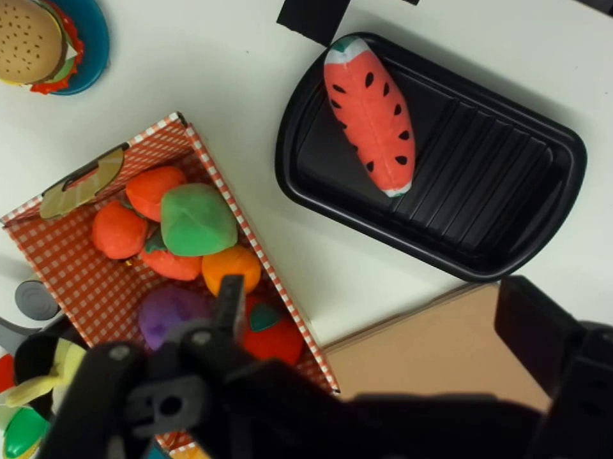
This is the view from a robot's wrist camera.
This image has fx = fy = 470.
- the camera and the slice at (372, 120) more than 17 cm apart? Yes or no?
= Yes
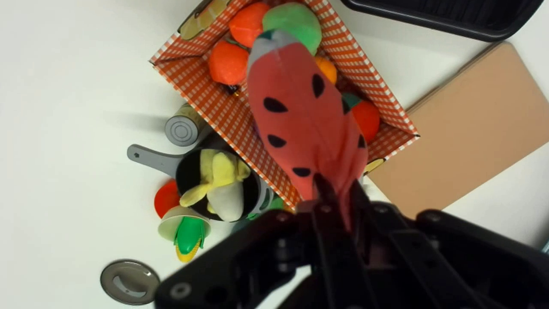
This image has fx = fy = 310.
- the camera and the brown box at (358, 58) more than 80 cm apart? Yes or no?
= No
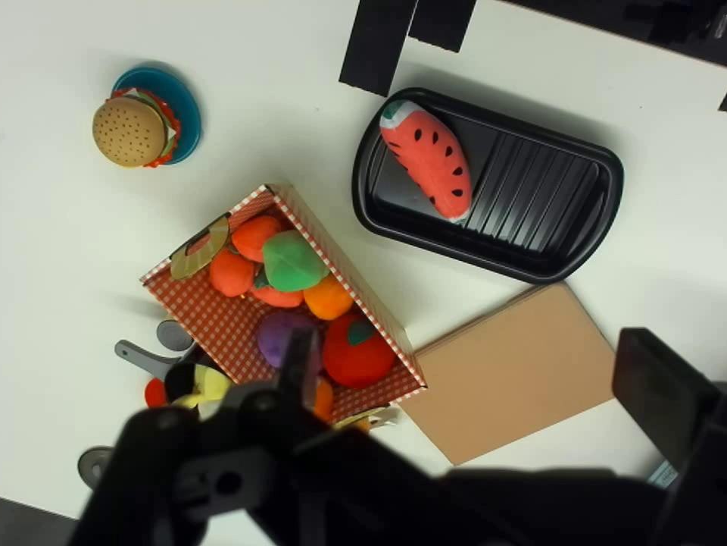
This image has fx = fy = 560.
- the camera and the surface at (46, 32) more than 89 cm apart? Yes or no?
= No
